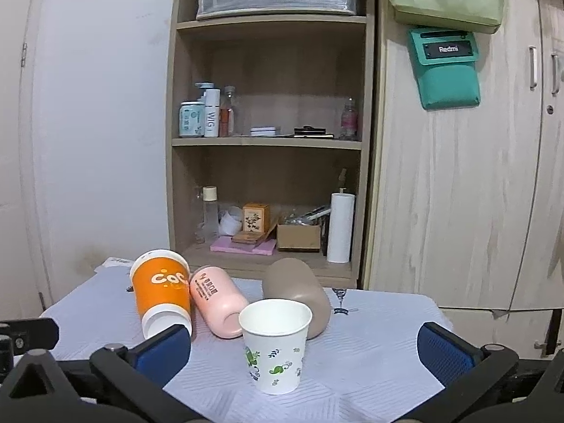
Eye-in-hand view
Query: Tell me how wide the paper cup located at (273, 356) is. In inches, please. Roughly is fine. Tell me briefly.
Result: 2 inches or so.
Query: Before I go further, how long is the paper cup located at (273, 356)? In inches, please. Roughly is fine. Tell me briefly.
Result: Approximately 4 inches.
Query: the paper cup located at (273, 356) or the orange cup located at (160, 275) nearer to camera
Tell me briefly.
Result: Looks like the paper cup.
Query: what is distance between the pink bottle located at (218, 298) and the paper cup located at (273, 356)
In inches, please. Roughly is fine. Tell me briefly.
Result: The distance is about 5 inches.
